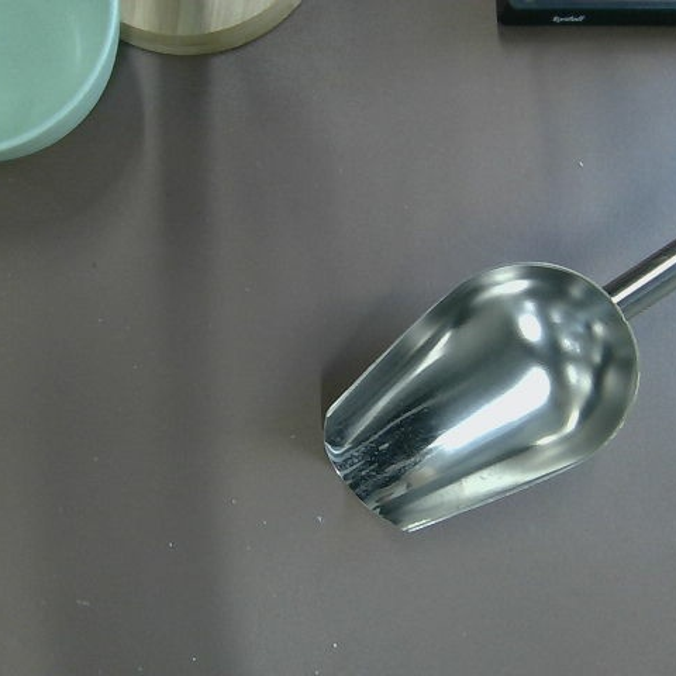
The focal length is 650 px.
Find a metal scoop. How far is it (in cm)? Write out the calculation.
Location: (513, 379)
Edges: (513, 265), (596, 448)
Size in pixels = √((596 − 513)² + (448 − 265)²) = 201 px
Real size ≈ 9.1 cm
Distance from the camera = focal length × real size ÷ size in pixels = 650 × 9.1 ÷ 201 = 29.4 cm
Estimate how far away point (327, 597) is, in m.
0.33
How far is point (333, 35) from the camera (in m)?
0.34
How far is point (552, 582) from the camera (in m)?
0.33
